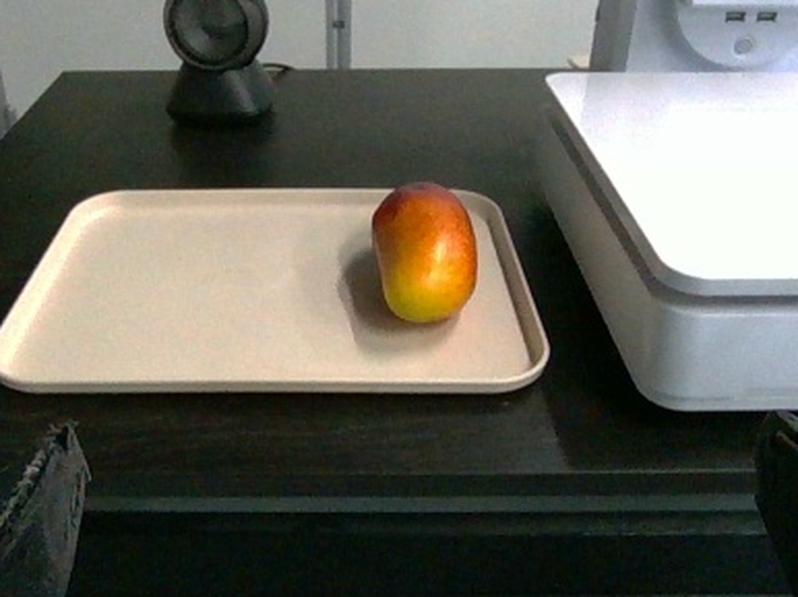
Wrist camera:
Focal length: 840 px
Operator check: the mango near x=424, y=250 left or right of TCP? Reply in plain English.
Easy: right.
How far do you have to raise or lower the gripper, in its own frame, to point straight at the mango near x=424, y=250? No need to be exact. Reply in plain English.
Move 16cm down.
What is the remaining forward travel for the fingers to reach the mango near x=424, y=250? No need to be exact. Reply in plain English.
33cm or so.
